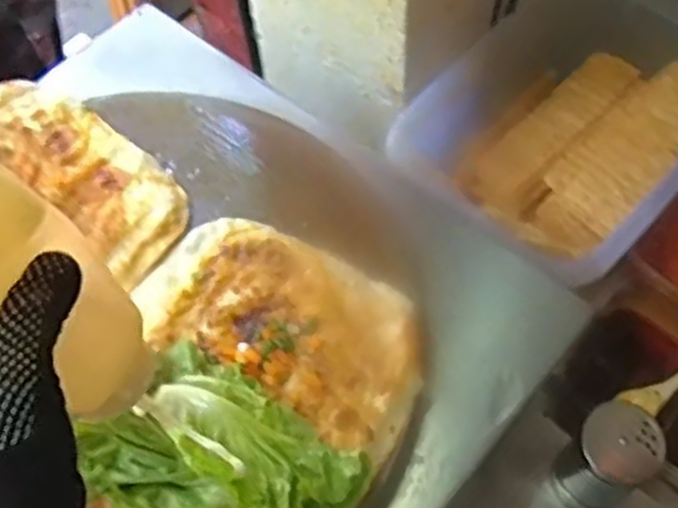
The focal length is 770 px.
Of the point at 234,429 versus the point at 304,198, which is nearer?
the point at 234,429

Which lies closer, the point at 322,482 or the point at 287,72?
the point at 322,482

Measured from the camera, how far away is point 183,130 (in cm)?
60.3

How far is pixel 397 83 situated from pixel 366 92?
0.059 m

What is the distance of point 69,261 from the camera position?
1.084 ft

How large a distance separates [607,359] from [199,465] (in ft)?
1.493

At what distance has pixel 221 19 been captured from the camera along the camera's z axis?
3.086 ft

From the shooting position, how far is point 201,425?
435 millimetres

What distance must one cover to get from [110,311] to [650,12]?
23.63 inches

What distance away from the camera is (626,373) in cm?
72.3

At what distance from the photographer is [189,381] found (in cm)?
46.1

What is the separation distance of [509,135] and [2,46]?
1.474 ft

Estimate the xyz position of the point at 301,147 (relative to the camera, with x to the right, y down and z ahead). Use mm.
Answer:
(-26, -79, 581)

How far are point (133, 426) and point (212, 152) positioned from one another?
0.790 feet

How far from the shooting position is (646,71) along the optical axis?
74.5cm

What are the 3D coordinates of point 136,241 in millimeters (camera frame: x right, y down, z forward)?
(-133, -8, 532)

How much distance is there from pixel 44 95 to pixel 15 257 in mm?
325

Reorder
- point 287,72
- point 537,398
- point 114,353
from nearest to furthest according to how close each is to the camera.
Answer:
1. point 114,353
2. point 537,398
3. point 287,72

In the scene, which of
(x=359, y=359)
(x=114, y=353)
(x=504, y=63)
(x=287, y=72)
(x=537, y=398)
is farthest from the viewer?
(x=287, y=72)

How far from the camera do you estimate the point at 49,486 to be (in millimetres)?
302

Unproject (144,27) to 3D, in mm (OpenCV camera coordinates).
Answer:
(-158, -186, 670)

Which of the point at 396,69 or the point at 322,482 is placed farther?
the point at 396,69

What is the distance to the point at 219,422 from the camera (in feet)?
1.432
